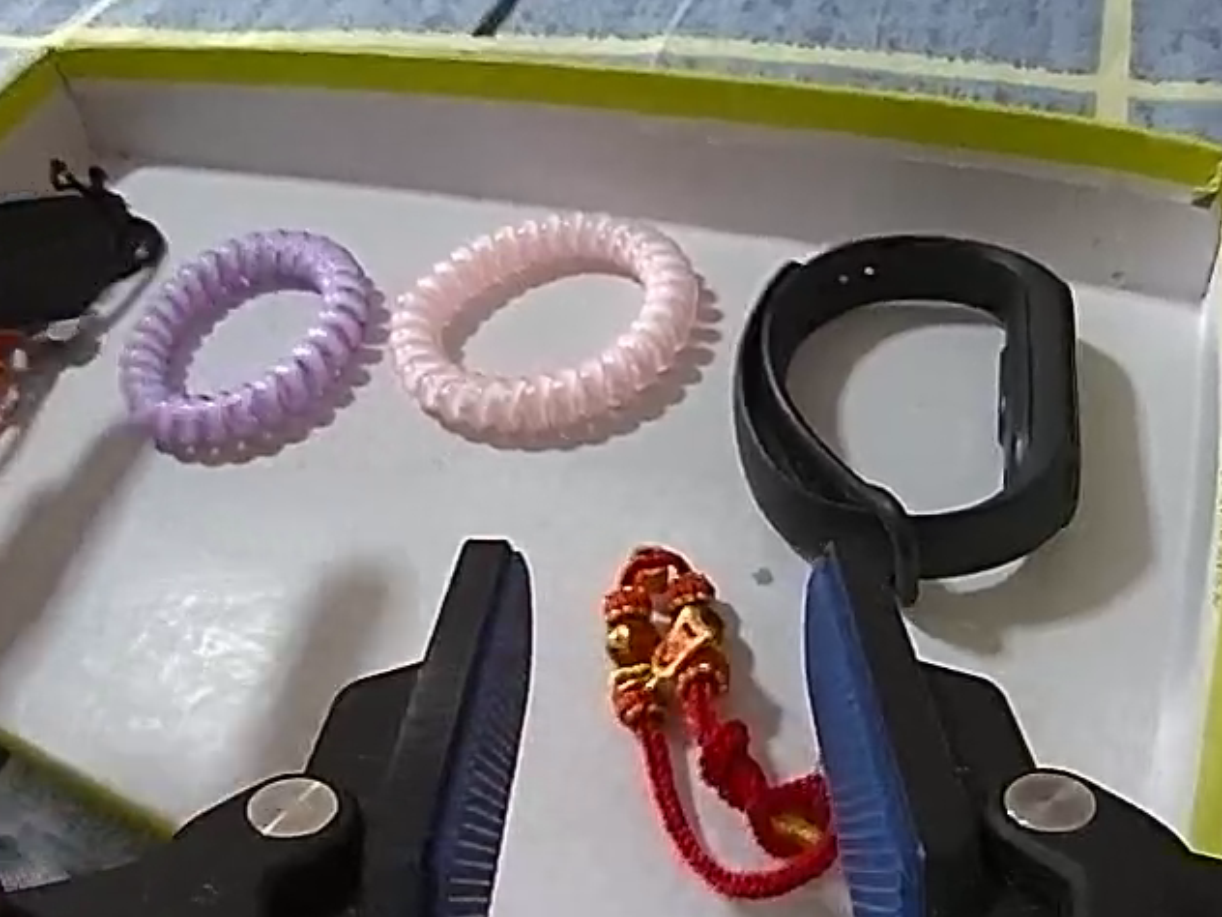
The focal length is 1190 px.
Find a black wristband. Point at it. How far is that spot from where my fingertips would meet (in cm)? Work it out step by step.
Where the fingertips would meet: at (669, 610), depth ≈ 12.9 cm
Black wristband: at (801, 480), depth ≈ 16.7 cm
Ahead = object depth − fingertip depth = 16.7 − 12.9 = 3.8 cm
Right of the fingertips ≈ 1.9 cm
Down from the fingertips ≈ -0.8 cm
Distance = √(ahead² + right² + down²) = √(3.8² + 1.9² + (-0.8)²) = 4.3 cm
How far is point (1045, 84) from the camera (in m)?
0.25
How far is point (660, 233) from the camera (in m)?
0.22
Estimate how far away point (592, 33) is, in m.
0.29
